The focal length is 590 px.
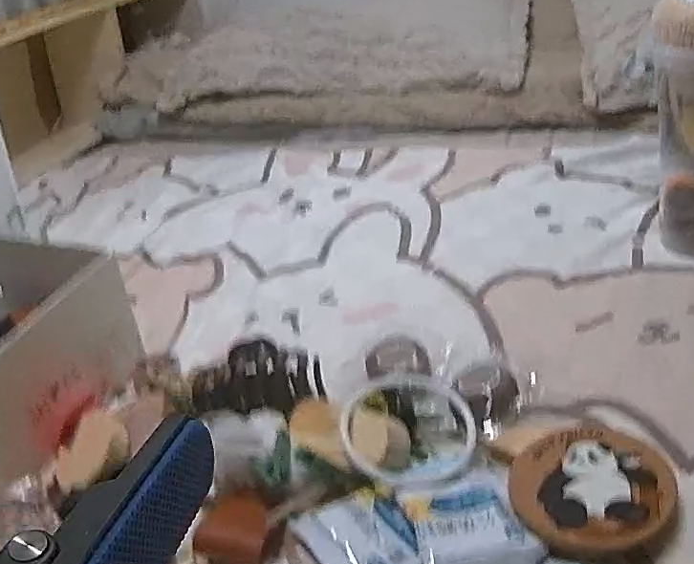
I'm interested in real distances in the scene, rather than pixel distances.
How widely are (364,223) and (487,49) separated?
1.417 ft

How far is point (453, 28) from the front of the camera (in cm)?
94.9

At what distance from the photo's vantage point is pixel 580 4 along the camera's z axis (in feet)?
3.08

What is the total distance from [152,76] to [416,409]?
0.98 metres

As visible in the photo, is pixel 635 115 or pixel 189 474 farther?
pixel 635 115

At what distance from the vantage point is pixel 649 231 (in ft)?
1.79

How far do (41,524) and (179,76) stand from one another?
891 millimetres

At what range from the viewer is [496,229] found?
60.4 cm

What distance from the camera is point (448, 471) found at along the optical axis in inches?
12.71

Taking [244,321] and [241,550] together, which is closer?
[241,550]

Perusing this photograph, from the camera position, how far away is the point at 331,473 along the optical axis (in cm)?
33.6

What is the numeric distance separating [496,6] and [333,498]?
3.164 feet

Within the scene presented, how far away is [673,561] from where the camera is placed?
25.5 centimetres

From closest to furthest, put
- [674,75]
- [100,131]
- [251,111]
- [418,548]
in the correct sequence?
1. [418,548]
2. [674,75]
3. [251,111]
4. [100,131]

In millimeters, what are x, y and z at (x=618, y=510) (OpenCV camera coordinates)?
(138, 124, 272)

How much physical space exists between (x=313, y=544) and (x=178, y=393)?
184 mm

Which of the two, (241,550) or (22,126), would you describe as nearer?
(241,550)

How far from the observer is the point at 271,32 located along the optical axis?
39.99 inches

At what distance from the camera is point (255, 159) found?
2.919 feet

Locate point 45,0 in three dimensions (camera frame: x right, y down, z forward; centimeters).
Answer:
(-80.7, -68.2, 124.3)

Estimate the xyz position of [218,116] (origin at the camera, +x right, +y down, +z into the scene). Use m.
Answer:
(-0.237, -0.289, 1.012)

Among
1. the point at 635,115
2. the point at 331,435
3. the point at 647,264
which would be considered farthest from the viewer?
the point at 635,115

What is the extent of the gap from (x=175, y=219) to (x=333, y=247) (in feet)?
0.86
